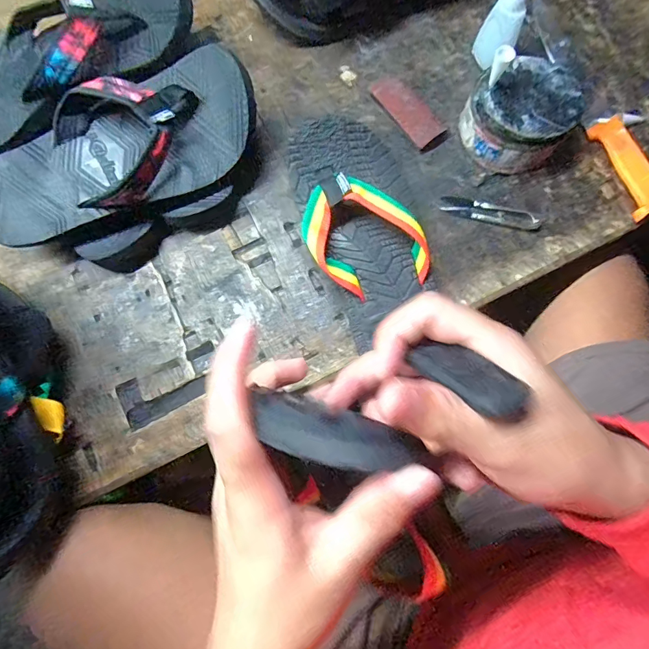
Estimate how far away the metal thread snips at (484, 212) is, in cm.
43.8
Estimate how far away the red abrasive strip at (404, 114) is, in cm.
46.1
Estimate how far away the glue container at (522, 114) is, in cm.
43.1
